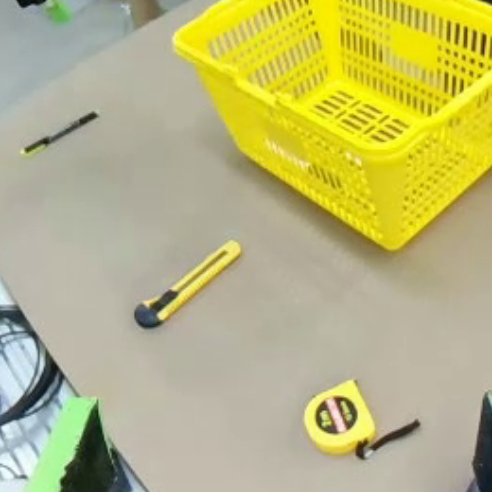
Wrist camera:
Input: Which would leave more of the scene visible when the robot holds it up to its camera, the basket at pixel (364,84) or the small round yellow tape measure at pixel (337,421)?
1) the small round yellow tape measure
2) the basket
Output: 1
Input: Hit the basket at pixel (364,84) sideways toward the nearest side edge of the frame. Which way is that, right or left?
1) right
2) left
Output: 1
Input: Would a positive result for the width of the small round yellow tape measure at pixel (337,421) minus the width of the basket at pixel (364,84) indicate a calculation mistake?
1) yes
2) no
Output: 1
